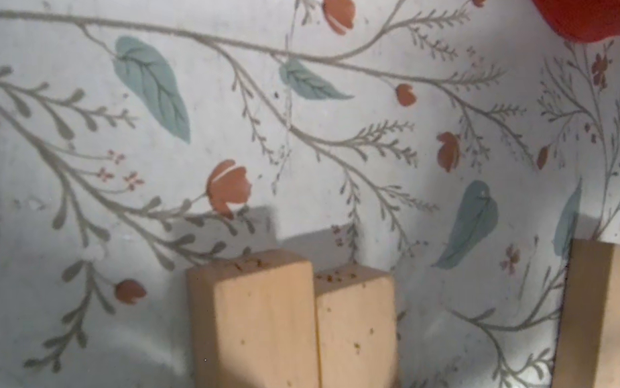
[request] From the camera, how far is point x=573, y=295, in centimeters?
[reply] 19.5 centimeters from the camera.
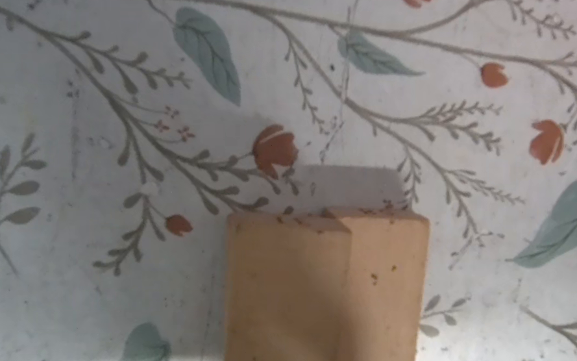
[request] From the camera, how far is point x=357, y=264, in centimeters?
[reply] 10.5 centimeters from the camera.
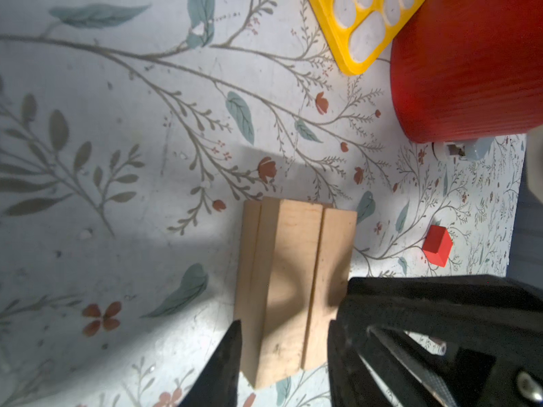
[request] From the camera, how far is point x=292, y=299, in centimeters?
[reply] 10.0 centimeters from the camera.
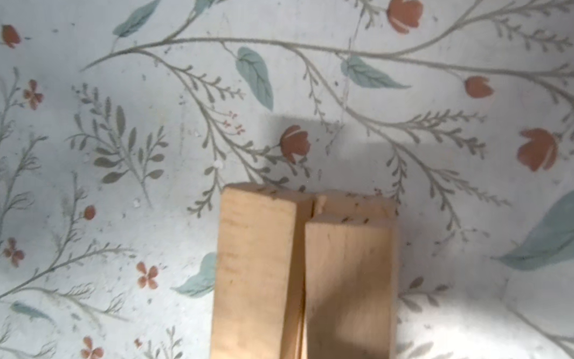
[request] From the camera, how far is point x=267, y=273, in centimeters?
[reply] 10.6 centimeters from the camera.
